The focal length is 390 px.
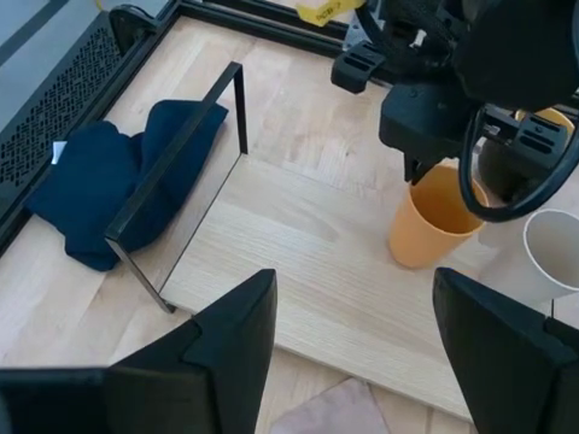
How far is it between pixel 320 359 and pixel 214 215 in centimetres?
19.3

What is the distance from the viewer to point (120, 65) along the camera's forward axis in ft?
1.913

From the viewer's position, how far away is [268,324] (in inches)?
3.72

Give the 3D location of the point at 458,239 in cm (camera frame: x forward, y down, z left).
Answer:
(34.1, 2.0, -15.3)

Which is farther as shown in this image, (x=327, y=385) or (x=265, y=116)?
(x=265, y=116)

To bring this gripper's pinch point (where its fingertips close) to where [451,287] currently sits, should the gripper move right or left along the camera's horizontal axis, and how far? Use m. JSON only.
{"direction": "right", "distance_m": 0.019}

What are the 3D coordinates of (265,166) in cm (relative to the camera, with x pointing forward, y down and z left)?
(48.1, -6.1, 2.8)

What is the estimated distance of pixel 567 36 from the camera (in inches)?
6.09

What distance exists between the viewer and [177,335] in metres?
0.069

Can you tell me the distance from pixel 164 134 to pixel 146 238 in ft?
0.421

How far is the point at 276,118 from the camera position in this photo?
0.585m

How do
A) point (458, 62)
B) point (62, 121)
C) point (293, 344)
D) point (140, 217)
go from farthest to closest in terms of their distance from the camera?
point (62, 121) > point (140, 217) > point (293, 344) > point (458, 62)

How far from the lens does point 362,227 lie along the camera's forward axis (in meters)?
0.450

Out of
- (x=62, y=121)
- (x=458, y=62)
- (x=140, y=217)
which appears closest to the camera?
(x=458, y=62)

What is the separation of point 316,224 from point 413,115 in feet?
0.741

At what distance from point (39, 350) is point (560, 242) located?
534 mm

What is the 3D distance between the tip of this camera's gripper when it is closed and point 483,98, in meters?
0.134

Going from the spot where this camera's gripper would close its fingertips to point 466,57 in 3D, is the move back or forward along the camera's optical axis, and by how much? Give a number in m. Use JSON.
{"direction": "forward", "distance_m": 0.065}

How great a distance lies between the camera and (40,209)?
45.6 centimetres

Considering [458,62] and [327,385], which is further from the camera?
[327,385]

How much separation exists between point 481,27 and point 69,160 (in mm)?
446

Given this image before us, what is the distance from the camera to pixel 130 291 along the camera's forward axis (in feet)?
1.445

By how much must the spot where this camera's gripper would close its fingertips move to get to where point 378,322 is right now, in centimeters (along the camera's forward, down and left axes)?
(28.8, 8.9, -7.3)

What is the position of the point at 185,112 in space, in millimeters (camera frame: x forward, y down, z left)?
(518, -135, 134)

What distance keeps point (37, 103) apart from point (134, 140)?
59.5 cm

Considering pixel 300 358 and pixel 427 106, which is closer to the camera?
pixel 427 106

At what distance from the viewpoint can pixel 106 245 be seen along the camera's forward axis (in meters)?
0.429
